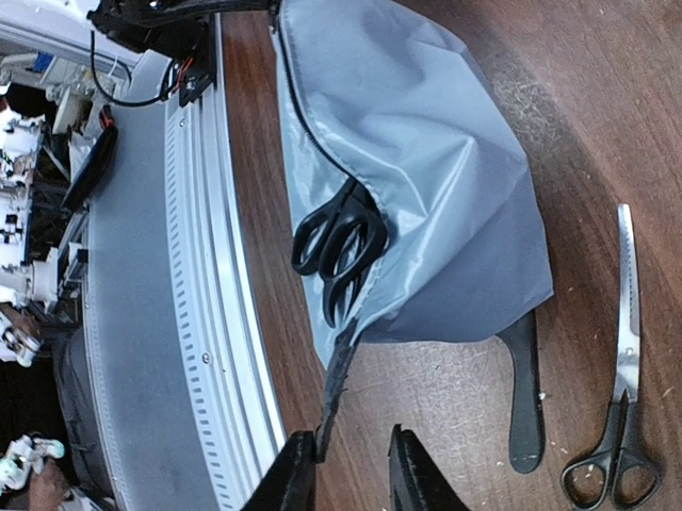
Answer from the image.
Query: From the camera, which is not to the right of the other, the grey pouch seen at (387,101) or the scissors seen at (616,455)?
Result: The grey pouch
Query: Scanning the image column by column from left to right, which do you reach first, the grey pouch seen at (387,101) or the scissors seen at (616,455)?
Result: The grey pouch
